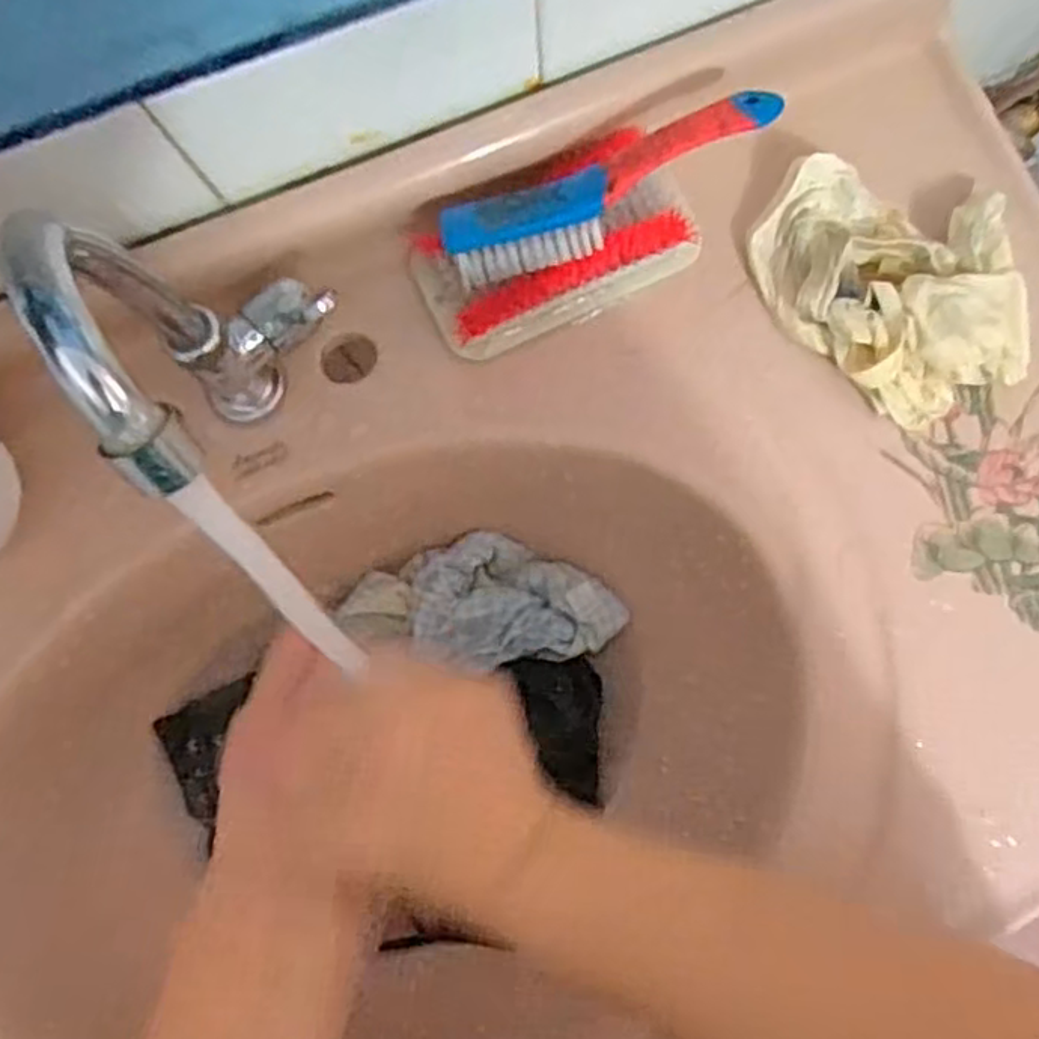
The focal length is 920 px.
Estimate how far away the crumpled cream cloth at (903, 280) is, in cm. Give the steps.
Edge pixels: (755, 284), (1026, 286)
Physical span parallel to the image plane ≈ 12.9 cm
Apparent span = √((1026 - 755)² + (286 - 284)²) = 271 px
Depth = focal length × physical span / apparent span = 920 × 12.9 / 271 = 43.8 cm
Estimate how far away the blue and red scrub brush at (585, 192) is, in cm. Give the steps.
Edge pixels: (438, 246), (784, 110)
Physical span parallel to the image plane ≈ 16.4 cm
Apparent span = √((784 - 438)² + (246 - 110)²) = 372 px
Depth = focal length × physical span / apparent span = 920 × 16.4 / 372 = 40.6 cm
